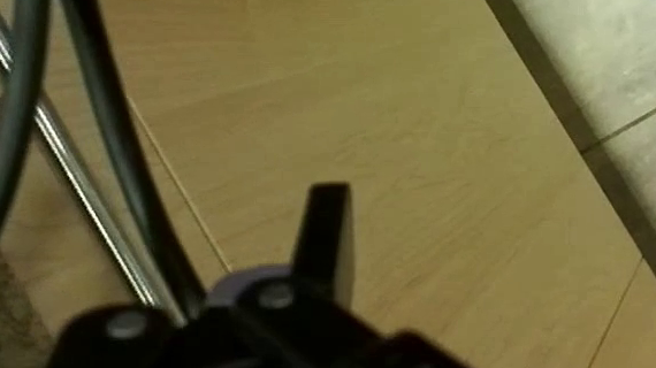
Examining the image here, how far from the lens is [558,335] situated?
64.0cm

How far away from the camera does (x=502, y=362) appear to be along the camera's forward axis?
0.56 meters

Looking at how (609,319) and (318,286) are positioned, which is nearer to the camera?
(318,286)

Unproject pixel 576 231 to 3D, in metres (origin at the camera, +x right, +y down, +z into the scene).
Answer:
(0.233, 0.045, 0.774)

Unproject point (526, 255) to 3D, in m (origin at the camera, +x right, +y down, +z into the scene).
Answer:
(0.160, 0.058, 0.671)

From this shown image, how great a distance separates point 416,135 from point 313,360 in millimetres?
543

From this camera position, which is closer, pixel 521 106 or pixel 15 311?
pixel 15 311

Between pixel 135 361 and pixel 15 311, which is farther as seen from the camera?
pixel 15 311

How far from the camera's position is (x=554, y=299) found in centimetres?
66.9

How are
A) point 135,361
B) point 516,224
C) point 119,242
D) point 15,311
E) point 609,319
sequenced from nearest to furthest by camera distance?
1. point 135,361
2. point 15,311
3. point 119,242
4. point 516,224
5. point 609,319

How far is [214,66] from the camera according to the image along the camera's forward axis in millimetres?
501

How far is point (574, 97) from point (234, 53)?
1.927 feet

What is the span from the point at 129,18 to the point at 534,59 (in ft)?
2.11

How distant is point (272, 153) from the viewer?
49.9 cm

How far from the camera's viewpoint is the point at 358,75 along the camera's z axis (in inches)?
24.49

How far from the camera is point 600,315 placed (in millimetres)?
718

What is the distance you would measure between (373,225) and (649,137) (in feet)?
1.80

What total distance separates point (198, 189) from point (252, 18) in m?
0.16

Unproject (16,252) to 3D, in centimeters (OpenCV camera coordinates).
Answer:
(-12.0, 2.6, 34.8)

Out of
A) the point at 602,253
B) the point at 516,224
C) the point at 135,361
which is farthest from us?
the point at 602,253

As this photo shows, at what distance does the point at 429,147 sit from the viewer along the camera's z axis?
0.65 m

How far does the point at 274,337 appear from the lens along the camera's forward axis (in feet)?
0.36

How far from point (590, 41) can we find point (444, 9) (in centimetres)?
24.8
